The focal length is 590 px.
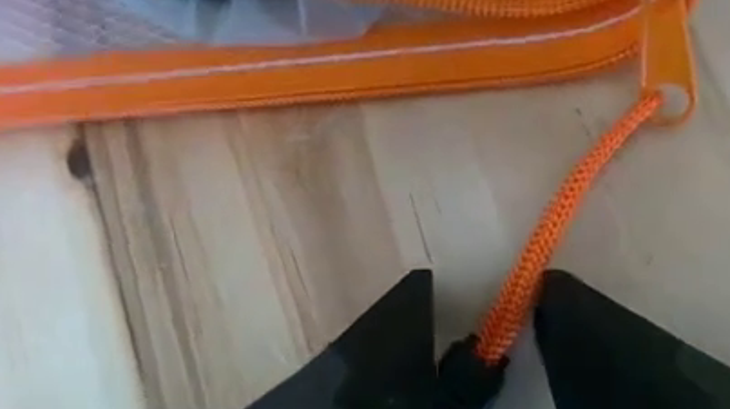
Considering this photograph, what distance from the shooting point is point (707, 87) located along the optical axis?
9.3 centimetres

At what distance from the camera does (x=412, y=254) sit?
0.332 ft

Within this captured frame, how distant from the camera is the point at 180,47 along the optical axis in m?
0.117

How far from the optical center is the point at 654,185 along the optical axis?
9.2 centimetres

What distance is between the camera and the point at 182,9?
0.119m

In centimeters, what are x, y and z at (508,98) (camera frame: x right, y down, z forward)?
(2.6, -1.9, 10.2)

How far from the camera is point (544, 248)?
94mm

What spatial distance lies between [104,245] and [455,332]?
2.63 inches

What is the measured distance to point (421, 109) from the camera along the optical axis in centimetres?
10.6

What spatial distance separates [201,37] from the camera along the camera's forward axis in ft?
0.382

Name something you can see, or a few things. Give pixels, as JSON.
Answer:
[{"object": "orange pull cord", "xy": [551, 239]}]

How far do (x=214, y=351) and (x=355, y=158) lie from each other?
42 millimetres

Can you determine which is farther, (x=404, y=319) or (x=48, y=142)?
(x=48, y=142)

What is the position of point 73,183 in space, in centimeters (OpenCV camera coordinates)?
(-5.5, -0.4, 11.8)

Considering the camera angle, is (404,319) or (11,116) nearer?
(404,319)

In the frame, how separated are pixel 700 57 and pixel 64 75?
118mm
